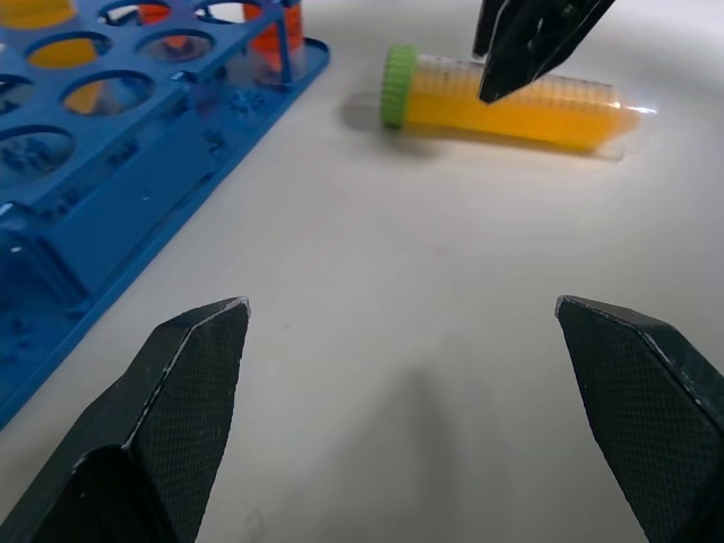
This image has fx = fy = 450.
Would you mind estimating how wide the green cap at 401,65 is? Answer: 0.012 m
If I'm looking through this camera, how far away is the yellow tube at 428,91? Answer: 0.191 m
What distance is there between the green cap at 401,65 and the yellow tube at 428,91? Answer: 0.016 m
